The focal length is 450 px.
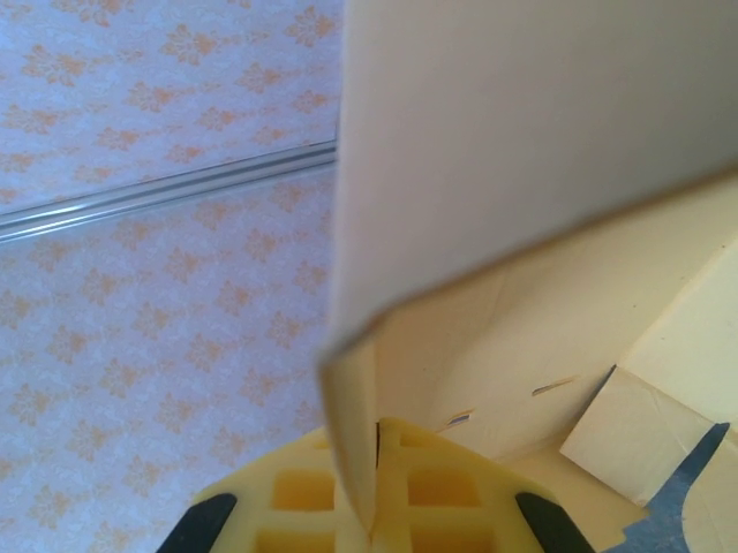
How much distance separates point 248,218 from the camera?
72.7 cm

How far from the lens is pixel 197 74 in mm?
491

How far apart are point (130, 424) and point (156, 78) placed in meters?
0.473

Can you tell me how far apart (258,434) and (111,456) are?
20.5 cm

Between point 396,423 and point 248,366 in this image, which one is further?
point 248,366

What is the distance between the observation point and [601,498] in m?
0.181

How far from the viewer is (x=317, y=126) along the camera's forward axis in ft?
2.229

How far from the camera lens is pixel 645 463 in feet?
0.559

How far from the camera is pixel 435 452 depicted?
7.5 cm

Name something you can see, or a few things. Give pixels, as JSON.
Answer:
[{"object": "cardboard", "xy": [519, 150]}]

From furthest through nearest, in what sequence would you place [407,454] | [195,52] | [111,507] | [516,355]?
[111,507]
[195,52]
[516,355]
[407,454]

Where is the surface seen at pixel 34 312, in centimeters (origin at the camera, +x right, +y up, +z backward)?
(-49.8, -5.9, -65.4)

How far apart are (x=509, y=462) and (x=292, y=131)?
599 millimetres

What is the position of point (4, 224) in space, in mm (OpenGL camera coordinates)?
(-530, 70, -640)

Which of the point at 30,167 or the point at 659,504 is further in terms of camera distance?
the point at 30,167

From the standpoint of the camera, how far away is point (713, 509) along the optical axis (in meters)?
0.161

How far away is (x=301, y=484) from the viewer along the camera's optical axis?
7.0 cm

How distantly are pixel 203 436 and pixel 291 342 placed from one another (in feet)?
0.601
